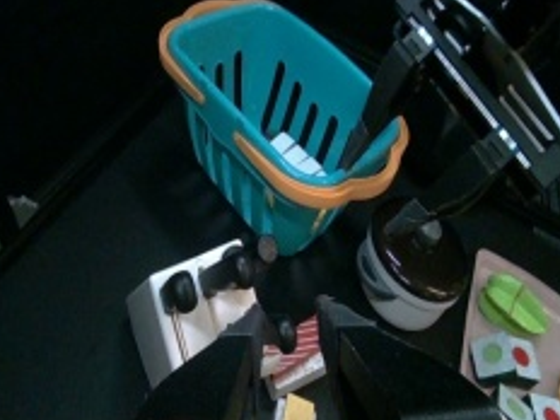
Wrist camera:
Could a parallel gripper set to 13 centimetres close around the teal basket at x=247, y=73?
no
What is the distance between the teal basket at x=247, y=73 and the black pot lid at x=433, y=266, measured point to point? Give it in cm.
Straight line: 30.5 centimetres.
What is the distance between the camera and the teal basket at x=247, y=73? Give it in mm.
It's roughly 513 millimetres from the lens.
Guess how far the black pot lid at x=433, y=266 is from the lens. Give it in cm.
It's about 39.7 centimetres away.
